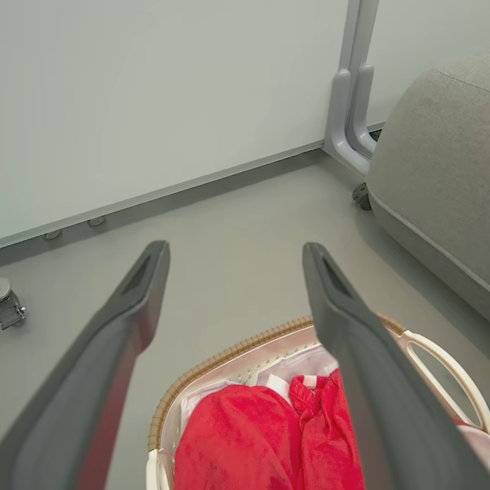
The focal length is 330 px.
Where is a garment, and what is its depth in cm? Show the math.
Position in the image: (236, 453)
Opposite edges: (182, 437), (300, 437)
Span in pixels = 300 − 182 = 118 px
Real span ≈ 11.7 cm
Depth = focal length × real span ÷ span in pixels = 330 × 11.7 ÷ 118 = 32.7 cm
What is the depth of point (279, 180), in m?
0.854
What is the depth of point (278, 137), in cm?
75.2
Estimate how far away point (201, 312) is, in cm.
59.9
